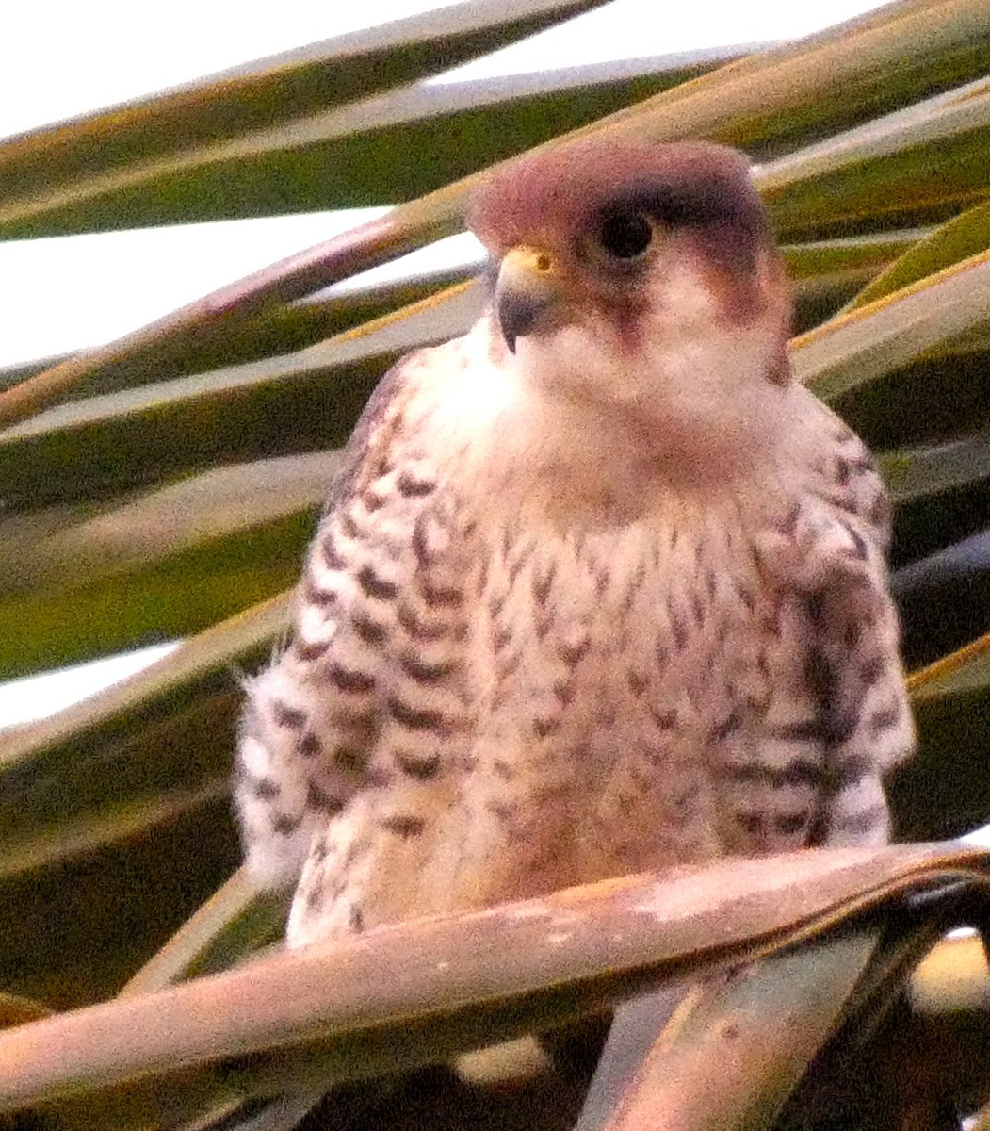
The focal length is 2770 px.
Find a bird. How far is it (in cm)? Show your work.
Pixel: (584, 575)
Edge pixels: (437, 914), (748, 162)
Size in the image = √((748 - 437)² + (914 - 162)²) = 814 px
Actual size ≈ 17.5 cm
Depth = focal length × actual size / size in the image = 2770 × 17.5 / 814 = 59.6 cm
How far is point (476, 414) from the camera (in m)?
0.599
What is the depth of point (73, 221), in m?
0.497
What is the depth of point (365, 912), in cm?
62.7
